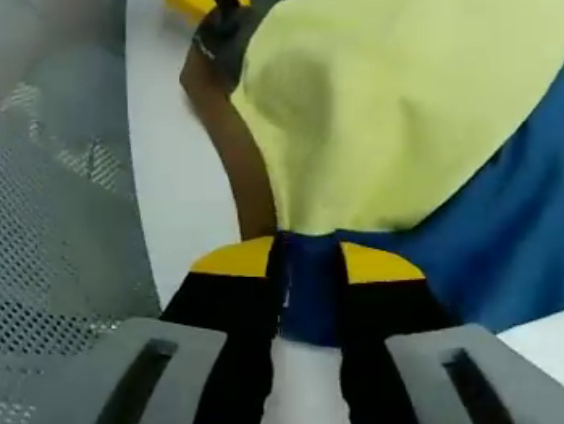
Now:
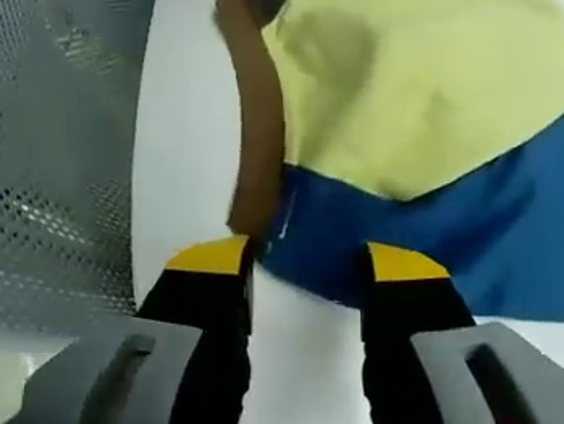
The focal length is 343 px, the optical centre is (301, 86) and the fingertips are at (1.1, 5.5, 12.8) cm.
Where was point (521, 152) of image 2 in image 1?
[530, 126]
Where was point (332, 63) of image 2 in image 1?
[300, 111]
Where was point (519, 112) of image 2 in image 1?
[515, 79]
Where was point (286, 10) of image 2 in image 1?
[247, 66]
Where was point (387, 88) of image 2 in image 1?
[357, 112]
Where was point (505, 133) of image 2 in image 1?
[503, 114]
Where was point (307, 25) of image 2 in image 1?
[266, 75]
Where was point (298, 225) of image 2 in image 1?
[301, 290]
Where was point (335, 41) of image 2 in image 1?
[295, 87]
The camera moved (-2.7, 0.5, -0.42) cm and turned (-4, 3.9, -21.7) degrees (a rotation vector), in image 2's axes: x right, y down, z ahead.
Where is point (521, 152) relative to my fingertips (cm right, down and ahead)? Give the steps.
Same point in image 1: (530, 126)
Lens distortion: too large to triangulate
Estimated depth ≈ 13.9 cm
Right of the camera ≈ 10.6 cm
Down from the camera ≈ 3.2 cm
From the fingertips = (right, down, depth) - fingertips = (10.6, 3.2, 13.9) - (1.1, 5.5, 12.8) = (9.5, -2.3, 1.1) cm
If I closed now, would that point be between the fingertips? no
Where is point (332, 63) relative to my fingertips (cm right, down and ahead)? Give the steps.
Same point in image 1: (300, 111)
Lens distortion: small
With the camera's turn undone = (300, 111) rotated by (4, -3.9, 21.7) degrees = (272, 81)
Disparity in x = 272 - 332 = -60 px
Pixels from centre = 272 - 301 = -29 px
Depth = (focal length * move right - pixels from centre * move ahead) / disparity = (343 * (-2.7) - (-29) * (-0.42)) / (-60) = (-926.1 - 12.18) / (-60) = -938.28 / (-60) = 15.6 cm
Right of the camera = (x - centre x) * depth / focal length = (332 - 301) * 15.6 / 343 = 1.4 cm
Down from the camera = (y - centre y) * depth / focal length = (63 - 86) * 15.6 / 343 = -1.0 cm
From the fingertips = (right, down, depth) - fingertips = (1.4, -1.0, 15.6) - (1.1, 5.5, 12.8) = (0.3, -6.5, 2.8) cm
If I closed now, would that point be between the fingertips? no
